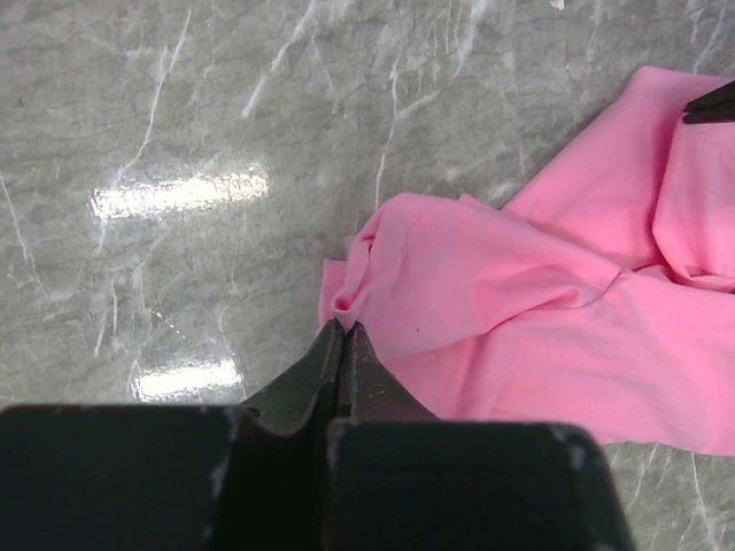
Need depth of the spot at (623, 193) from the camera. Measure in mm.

Approx. 264 mm.

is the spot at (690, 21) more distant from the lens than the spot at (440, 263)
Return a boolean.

True

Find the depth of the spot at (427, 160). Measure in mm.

Approx. 260 mm.

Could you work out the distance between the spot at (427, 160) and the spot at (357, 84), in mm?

Approx. 57 mm.

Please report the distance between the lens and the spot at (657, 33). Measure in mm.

Approx. 278 mm.

